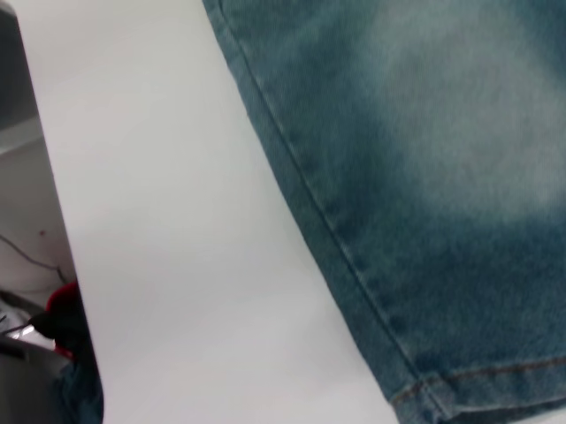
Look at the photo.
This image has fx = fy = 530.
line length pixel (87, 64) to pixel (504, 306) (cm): 31
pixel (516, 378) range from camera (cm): 23
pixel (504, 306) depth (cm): 24
